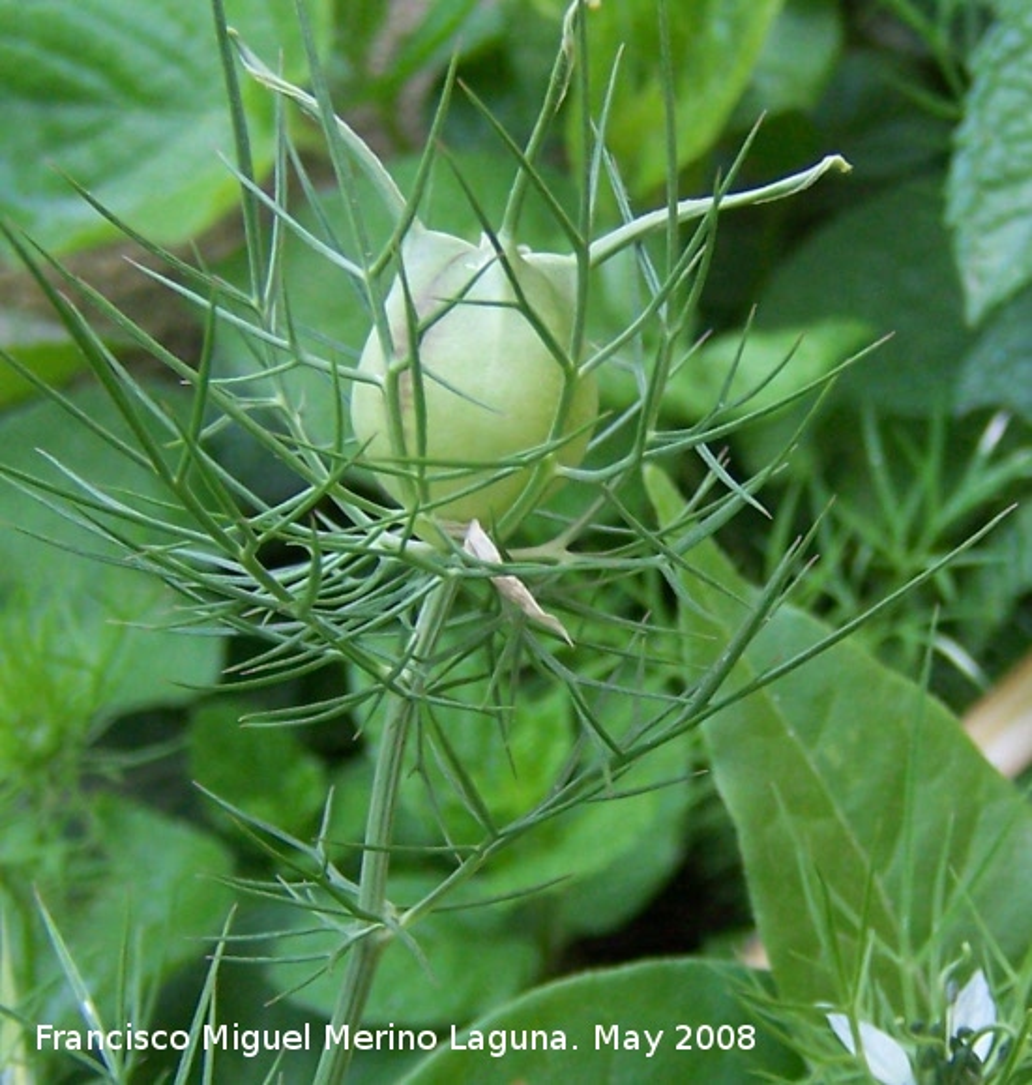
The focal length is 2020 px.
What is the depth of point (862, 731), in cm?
22.1
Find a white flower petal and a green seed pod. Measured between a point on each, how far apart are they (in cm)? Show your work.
White flower petal: at (875, 1052), depth ≈ 18.9 cm
Green seed pod: at (472, 377), depth ≈ 14.4 cm
Offset across the image ≈ 7.0 cm
Depth offset = 18.9 - 14.4 = 4.5 cm
Straight-line distance = √(offset across the image² + depth offset²) = √(7.0² + 4.5²) = 8.3 cm
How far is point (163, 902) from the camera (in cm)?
27.3
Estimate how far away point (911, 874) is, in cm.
21.1
